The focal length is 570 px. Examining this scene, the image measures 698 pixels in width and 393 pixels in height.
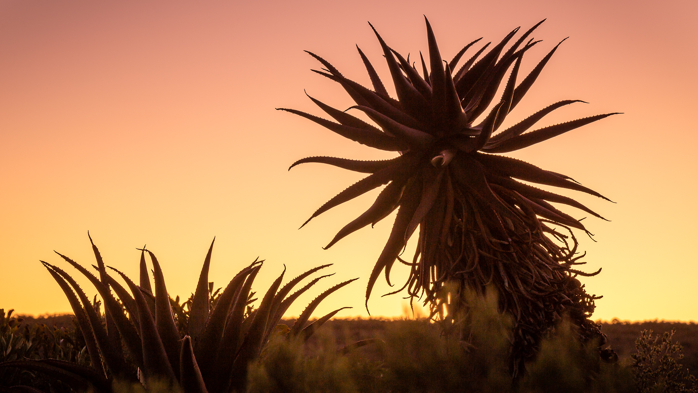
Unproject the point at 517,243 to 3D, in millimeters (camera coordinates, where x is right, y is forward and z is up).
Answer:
(1548, 5195, -432)

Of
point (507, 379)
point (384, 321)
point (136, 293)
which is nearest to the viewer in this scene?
point (507, 379)

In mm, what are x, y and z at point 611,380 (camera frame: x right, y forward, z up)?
(1231, 2656, -861)

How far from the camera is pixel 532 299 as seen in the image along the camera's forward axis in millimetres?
4887

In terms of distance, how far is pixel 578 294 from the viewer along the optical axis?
532 cm

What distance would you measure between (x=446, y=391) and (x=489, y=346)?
0.33 m

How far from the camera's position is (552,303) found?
510cm

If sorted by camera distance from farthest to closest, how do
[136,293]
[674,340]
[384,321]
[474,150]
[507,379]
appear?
1. [674,340]
2. [474,150]
3. [136,293]
4. [384,321]
5. [507,379]

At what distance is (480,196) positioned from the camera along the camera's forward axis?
17.1 feet

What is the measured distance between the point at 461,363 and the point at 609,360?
230 centimetres

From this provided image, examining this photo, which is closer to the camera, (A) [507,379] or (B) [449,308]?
(A) [507,379]

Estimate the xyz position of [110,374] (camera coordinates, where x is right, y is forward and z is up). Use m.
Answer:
(-2.17, 5.14, -1.62)

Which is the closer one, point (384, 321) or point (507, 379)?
point (507, 379)

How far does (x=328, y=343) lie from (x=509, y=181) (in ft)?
10.0

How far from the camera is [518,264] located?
5.05 m

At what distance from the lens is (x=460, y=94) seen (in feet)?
19.8

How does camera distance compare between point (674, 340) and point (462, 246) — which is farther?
point (674, 340)

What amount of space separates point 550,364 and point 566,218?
326cm

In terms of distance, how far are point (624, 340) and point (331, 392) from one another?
43.7 feet

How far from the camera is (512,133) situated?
5.42 metres

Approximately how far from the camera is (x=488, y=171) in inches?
213

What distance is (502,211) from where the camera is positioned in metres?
5.04

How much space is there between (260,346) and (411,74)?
3035 millimetres
